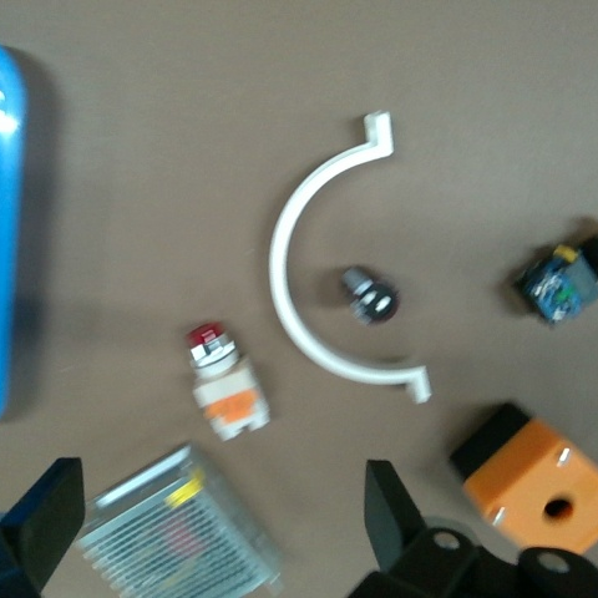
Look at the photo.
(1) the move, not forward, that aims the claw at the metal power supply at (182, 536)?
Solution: Left: 0.043 m, down: 0.124 m
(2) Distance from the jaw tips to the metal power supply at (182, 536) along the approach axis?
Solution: ~0.178 m
